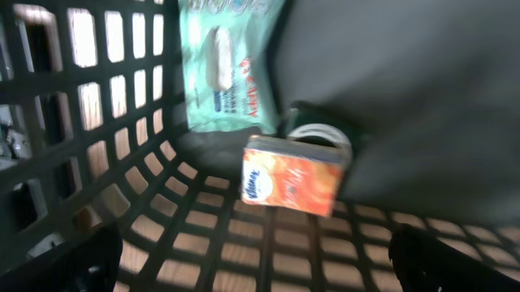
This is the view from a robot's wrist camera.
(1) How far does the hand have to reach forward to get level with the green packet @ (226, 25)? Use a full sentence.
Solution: The gripper's remaining advance to be level with the green packet @ (226, 25) is 0.122 m.
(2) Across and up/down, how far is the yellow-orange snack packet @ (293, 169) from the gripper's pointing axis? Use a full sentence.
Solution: The sideways and vertical offset from the gripper's axis to the yellow-orange snack packet @ (293, 169) is 0.024 m to the right and 0.031 m down.
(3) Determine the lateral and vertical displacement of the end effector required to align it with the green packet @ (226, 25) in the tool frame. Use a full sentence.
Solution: The alignment correction needed for the green packet @ (226, 25) in the tool frame is 0.023 m to the left and 0.067 m up.
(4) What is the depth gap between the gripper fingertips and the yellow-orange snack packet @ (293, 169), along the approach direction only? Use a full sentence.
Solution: The remaining forward travel before the fingers are even with the yellow-orange snack packet @ (293, 169) is 0.100 m.
